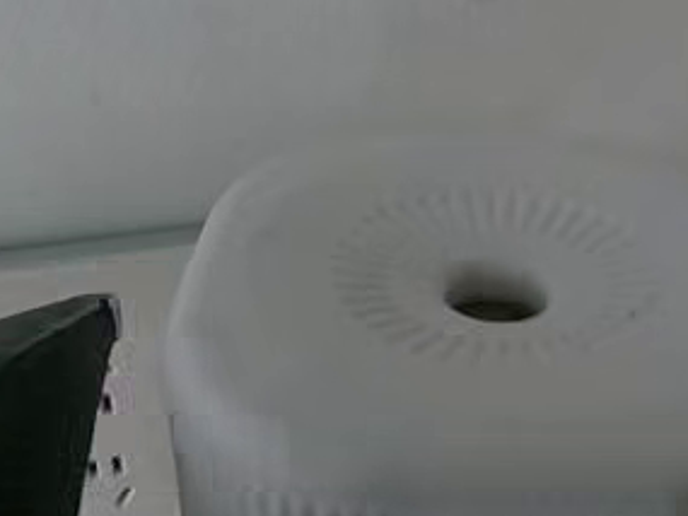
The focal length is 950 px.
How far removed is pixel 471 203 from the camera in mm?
92

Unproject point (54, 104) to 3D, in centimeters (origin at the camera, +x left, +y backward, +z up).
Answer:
(6.2, -20.2, 3.3)

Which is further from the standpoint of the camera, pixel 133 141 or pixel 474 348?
pixel 133 141

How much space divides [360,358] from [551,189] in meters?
0.03

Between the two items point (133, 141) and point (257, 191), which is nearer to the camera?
point (257, 191)

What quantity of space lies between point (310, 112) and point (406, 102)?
0.071 feet

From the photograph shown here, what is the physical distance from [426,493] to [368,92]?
15.4 centimetres

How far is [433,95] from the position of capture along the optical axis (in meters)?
0.21

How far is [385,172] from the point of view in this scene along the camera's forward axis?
0.10 metres

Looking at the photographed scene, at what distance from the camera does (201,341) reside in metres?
0.07

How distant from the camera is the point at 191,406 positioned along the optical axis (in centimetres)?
7.1

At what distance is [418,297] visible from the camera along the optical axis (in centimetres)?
8.0

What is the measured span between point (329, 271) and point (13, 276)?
0.16 meters

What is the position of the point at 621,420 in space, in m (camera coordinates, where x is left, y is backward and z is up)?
(-0.020, -0.066, -0.011)

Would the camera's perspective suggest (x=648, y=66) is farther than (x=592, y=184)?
Yes

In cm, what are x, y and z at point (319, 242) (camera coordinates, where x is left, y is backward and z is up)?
(0.2, -8.7, 0.1)

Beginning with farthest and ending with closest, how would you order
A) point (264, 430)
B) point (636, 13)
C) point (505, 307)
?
point (636, 13) > point (505, 307) > point (264, 430)

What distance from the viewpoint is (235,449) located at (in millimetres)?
68

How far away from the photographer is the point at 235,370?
0.232 feet

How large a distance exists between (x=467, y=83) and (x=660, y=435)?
0.498ft

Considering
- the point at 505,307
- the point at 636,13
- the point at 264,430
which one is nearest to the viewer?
the point at 264,430

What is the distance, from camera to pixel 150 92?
0.665 feet

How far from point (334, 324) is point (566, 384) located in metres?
0.02
